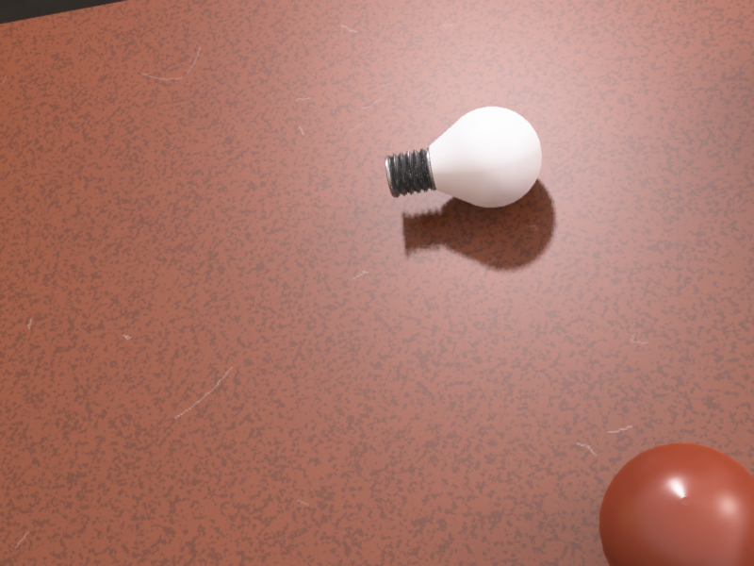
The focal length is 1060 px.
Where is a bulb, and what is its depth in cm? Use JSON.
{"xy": [473, 160], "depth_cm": 31.1}
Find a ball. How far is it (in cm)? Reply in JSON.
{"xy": [679, 509], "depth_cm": 23.5}
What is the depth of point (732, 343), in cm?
29.3
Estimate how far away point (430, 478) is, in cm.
29.4
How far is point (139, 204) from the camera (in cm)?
36.9
